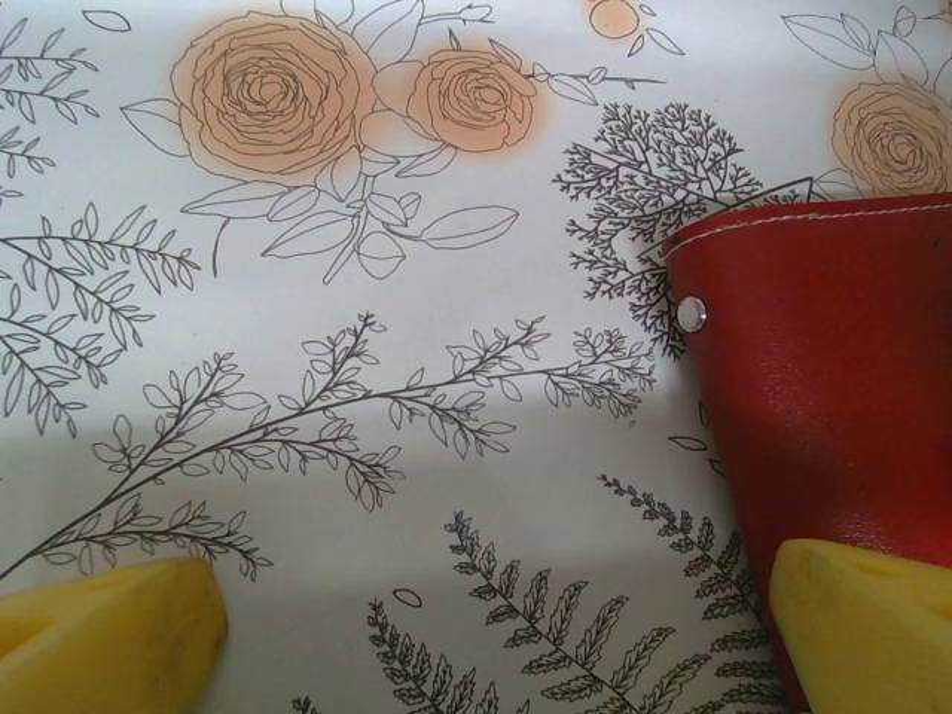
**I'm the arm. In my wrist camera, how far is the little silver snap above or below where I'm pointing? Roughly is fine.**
up 3 cm

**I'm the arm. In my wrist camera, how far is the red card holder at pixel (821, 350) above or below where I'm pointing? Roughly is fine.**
up 3 cm

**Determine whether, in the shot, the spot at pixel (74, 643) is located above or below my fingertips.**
below

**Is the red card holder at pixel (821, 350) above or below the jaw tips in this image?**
above

